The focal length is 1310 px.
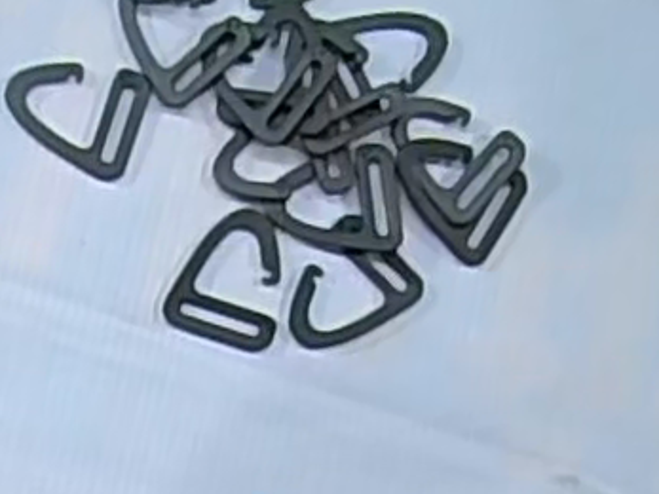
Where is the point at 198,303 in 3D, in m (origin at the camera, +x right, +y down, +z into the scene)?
(-0.042, 0.018, 0.419)

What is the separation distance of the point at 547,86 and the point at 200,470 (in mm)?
174

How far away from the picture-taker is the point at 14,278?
41.1 centimetres

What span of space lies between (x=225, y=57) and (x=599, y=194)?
0.439 feet

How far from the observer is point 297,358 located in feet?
1.387

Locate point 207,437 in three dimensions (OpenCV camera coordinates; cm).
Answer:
(-3.9, 6.1, 41.3)

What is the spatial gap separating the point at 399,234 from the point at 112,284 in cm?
9.5

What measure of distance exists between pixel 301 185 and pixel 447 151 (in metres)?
0.051

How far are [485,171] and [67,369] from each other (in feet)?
0.501

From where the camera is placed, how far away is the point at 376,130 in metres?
0.436

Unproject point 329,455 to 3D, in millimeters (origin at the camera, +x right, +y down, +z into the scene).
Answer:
(0, 67, 420)

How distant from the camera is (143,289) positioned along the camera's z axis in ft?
1.366

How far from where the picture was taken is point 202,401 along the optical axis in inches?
16.32

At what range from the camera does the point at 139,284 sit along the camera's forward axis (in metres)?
0.416

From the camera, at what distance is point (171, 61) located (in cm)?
42.6

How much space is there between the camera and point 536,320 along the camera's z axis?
441 mm

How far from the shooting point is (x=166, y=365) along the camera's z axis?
41.5 centimetres

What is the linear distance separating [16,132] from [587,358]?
20.2 cm
